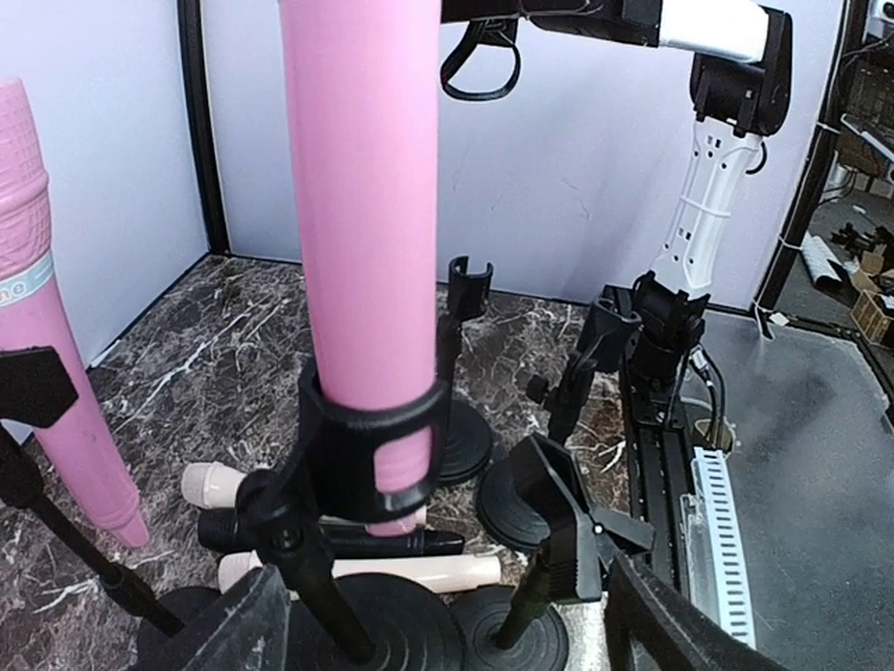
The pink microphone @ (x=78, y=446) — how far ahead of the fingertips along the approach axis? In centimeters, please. 6.0 centimeters
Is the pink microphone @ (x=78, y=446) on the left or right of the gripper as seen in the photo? left
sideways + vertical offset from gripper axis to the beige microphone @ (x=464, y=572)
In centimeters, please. 2.0 centimeters right, 23.5 centimeters down
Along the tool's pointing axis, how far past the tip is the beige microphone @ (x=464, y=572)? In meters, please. 0.189 meters
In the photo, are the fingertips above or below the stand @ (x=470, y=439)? below
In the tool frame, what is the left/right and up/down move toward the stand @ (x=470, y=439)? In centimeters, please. 3.1 centimeters right, 20.7 centimeters down
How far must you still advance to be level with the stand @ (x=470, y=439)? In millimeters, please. 341 millimeters
